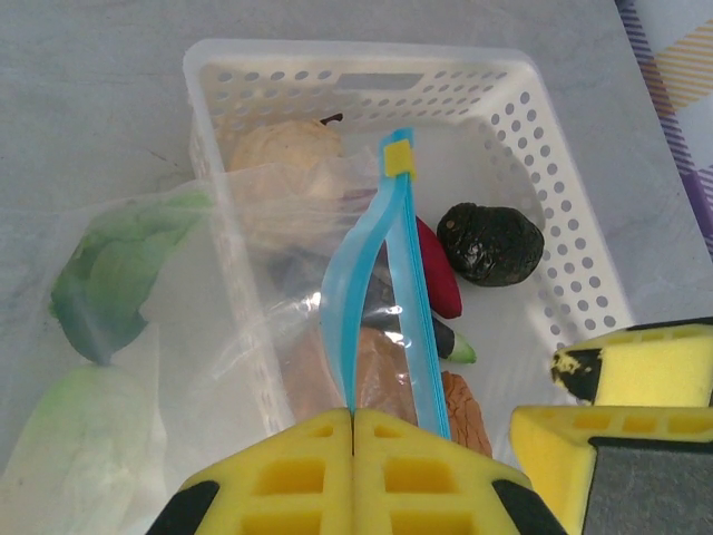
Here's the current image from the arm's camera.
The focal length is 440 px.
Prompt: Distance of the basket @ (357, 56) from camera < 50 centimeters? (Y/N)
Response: Y

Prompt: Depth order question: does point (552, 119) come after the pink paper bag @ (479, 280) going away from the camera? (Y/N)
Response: I can't spot any pink paper bag.

